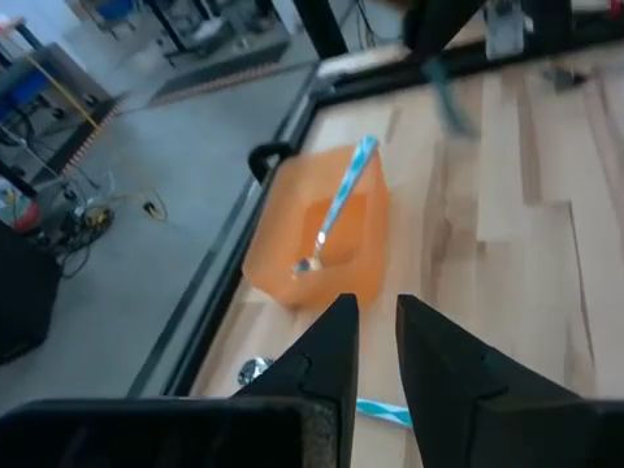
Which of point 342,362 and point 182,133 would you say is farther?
point 182,133

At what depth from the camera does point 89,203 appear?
2921mm

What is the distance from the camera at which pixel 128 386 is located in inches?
66.47

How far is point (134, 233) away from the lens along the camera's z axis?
2496 millimetres

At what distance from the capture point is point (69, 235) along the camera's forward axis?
2.743 m

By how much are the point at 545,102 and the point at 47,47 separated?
15.969 feet

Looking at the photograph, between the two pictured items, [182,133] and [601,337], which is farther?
[182,133]

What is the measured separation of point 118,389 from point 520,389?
1913mm

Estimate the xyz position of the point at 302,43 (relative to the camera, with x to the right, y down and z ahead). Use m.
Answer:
(-0.075, -1.567, 3.481)

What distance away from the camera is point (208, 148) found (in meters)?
2.867

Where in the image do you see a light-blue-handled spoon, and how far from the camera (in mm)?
[336, 213], 458 mm

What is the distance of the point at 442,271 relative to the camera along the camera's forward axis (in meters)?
0.400

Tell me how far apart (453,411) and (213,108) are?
3484 millimetres

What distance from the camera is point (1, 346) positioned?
206.0cm

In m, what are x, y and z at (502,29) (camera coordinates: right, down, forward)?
(0.288, -0.309, 0.616)

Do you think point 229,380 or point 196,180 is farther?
point 196,180

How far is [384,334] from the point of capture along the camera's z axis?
0.380 meters

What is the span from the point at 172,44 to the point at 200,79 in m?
1.139
